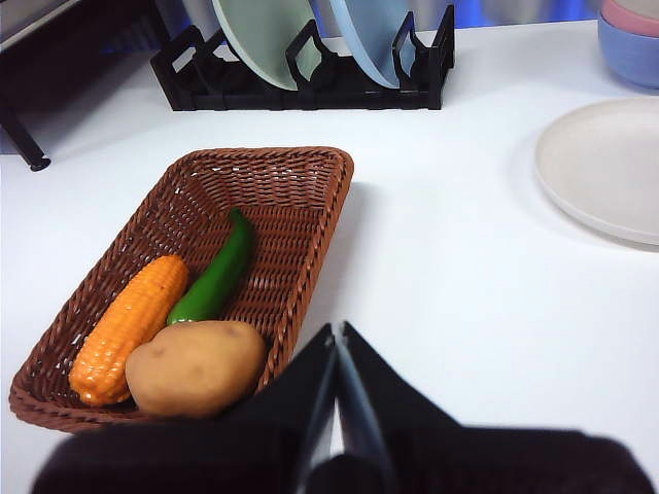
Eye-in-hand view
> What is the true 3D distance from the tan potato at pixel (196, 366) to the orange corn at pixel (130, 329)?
8.1 cm
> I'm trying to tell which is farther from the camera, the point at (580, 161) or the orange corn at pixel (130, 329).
The point at (580, 161)
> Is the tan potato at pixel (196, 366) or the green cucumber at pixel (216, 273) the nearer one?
The tan potato
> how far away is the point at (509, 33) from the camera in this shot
68.1 cm
